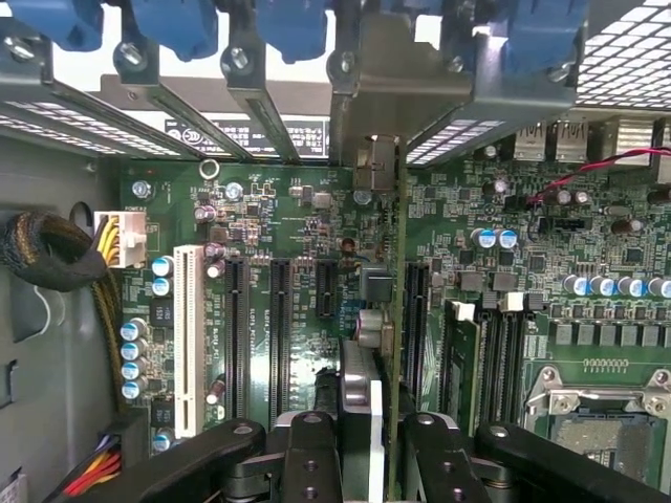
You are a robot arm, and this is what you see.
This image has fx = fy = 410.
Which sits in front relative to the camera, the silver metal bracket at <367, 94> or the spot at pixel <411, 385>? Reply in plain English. Of the two, the silver metal bracket at <367, 94> and the spot at pixel <411, 385>, the one nearest the camera is the silver metal bracket at <367, 94>.
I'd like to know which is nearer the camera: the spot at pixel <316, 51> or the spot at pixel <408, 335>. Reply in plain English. Out of the spot at pixel <316, 51> and the spot at pixel <408, 335>, closest to the camera is the spot at pixel <316, 51>.
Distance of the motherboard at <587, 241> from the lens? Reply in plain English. Looking through the camera, the motherboard at <587, 241> is about 19.1 cm away.
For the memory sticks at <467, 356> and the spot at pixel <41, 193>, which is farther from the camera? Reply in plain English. In this photo, of the memory sticks at <467, 356> and the spot at pixel <41, 193>, the more distant one is the memory sticks at <467, 356>.
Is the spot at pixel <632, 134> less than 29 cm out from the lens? Yes.
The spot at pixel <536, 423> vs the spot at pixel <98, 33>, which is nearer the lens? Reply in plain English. The spot at pixel <536, 423> and the spot at pixel <98, 33> differ in depth, and the closer of them is the spot at pixel <98, 33>.
